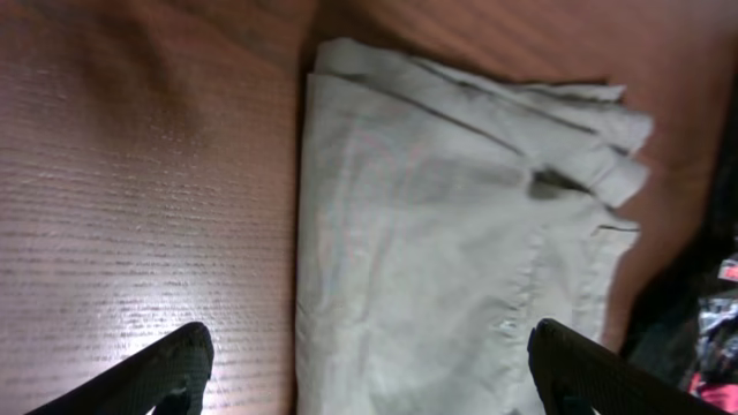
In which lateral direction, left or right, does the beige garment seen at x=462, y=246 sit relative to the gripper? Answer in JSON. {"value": "right"}
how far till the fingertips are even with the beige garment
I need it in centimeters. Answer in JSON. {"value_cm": 14.4}
